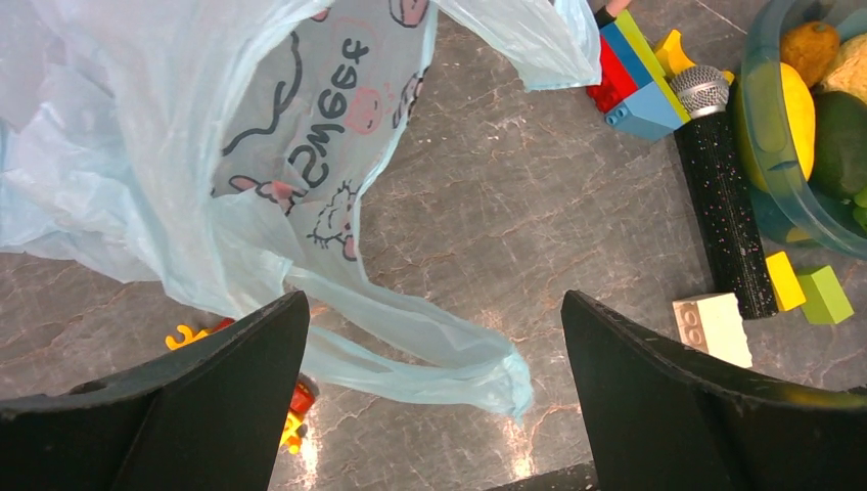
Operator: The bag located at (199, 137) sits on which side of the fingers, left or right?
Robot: left
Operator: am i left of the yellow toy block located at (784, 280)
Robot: yes
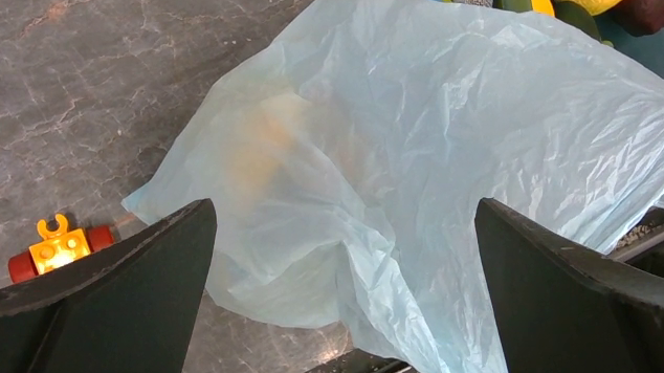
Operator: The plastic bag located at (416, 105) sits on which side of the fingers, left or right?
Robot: right
